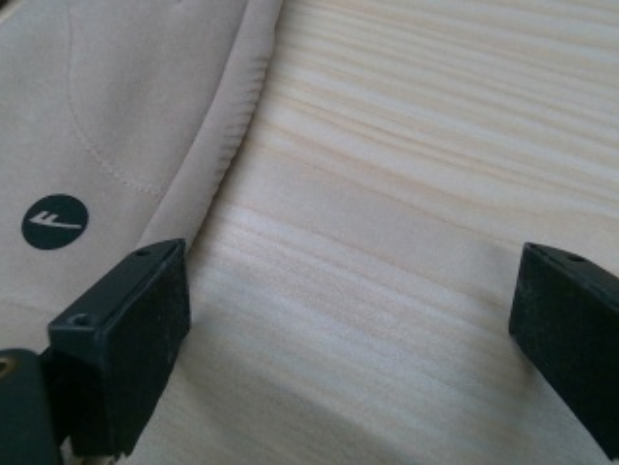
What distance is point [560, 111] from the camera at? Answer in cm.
13.6 centimetres.
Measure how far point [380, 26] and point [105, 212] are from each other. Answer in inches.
4.7 inches.
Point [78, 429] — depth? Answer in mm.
61 millimetres.
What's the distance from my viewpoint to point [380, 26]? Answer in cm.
16.0 centimetres.
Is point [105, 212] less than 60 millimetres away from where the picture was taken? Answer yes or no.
No.
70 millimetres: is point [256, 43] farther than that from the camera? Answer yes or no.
Yes.
